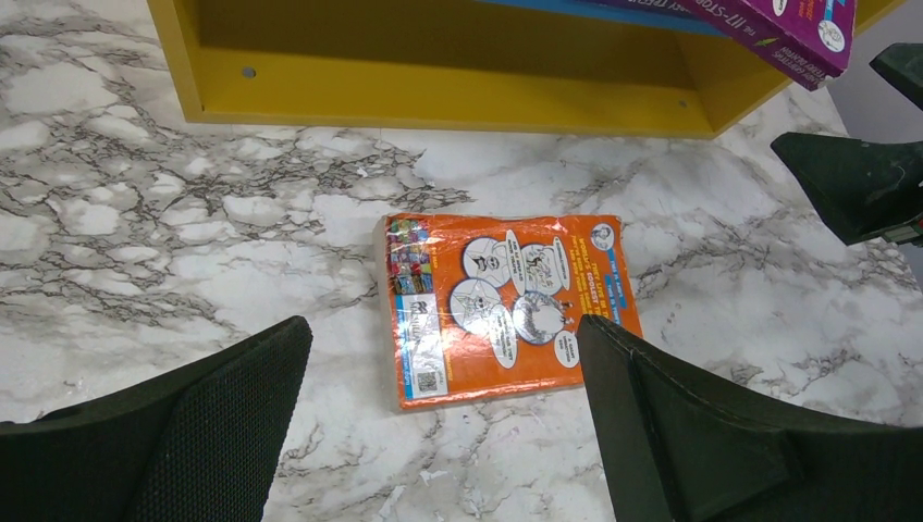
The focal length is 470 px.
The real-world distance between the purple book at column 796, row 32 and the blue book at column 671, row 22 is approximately 7.5cm.
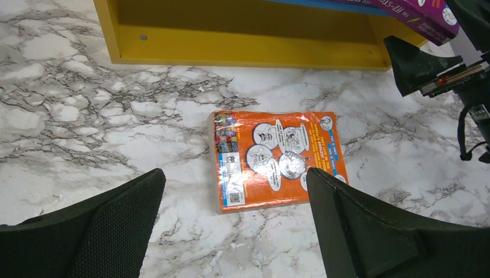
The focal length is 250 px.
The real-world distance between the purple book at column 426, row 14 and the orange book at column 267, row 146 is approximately 24.4cm.
